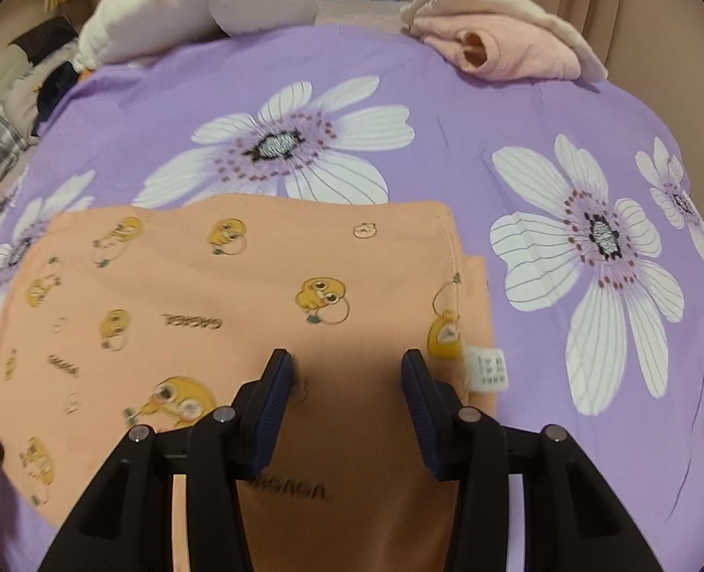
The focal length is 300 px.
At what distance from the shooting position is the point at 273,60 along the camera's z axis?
29.4 centimetres

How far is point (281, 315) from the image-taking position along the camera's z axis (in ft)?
0.438

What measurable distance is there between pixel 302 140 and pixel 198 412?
223mm

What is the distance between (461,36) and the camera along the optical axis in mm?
235

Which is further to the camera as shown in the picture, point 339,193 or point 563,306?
point 339,193

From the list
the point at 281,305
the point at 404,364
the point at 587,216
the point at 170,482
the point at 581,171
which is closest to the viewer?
the point at 170,482

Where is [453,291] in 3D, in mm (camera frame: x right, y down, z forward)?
(49, 3, 137)

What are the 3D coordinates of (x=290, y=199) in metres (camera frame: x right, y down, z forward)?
(-0.038, -0.053, 0.177)

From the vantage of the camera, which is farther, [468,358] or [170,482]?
[468,358]

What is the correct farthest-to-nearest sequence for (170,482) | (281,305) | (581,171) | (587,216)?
(581,171) → (587,216) → (281,305) → (170,482)

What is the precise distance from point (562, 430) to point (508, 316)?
0.085 m

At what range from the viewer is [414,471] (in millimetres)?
93

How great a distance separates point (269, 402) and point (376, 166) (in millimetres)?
185

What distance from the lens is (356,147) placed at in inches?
8.94

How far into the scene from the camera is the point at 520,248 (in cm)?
16.6

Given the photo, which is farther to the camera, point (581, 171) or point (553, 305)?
point (581, 171)

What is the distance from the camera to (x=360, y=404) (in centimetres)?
10.9

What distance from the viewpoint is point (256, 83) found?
292mm

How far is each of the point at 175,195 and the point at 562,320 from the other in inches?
11.29

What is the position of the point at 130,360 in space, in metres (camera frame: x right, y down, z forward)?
(-0.111, 0.038, 0.117)

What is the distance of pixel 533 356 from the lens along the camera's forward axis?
0.424ft

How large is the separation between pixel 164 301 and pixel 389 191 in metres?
0.158

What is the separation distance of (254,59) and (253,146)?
187mm
